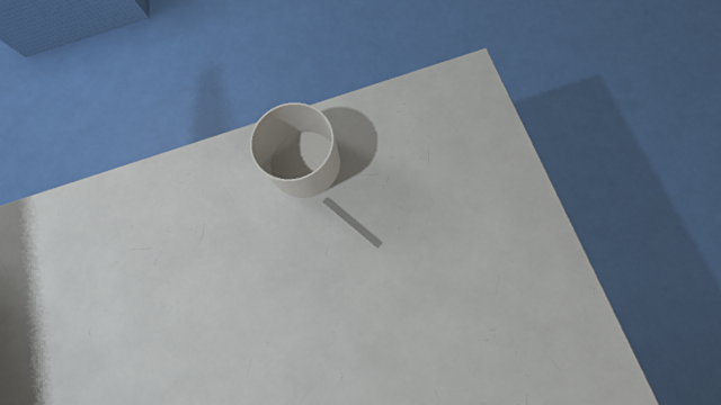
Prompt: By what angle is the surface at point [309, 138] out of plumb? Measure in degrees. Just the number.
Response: 89

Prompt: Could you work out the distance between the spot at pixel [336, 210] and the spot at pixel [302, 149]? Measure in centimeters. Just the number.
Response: 11.1

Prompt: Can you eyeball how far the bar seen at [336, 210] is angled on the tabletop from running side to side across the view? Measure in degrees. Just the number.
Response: 41

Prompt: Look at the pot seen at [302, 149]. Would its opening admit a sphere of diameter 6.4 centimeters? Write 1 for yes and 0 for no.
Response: 1

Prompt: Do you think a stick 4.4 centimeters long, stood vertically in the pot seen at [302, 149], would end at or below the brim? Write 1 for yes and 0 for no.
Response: 1

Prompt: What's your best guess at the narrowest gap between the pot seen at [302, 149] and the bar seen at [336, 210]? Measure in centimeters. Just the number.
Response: 1.1

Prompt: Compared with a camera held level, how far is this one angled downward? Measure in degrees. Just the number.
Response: 74

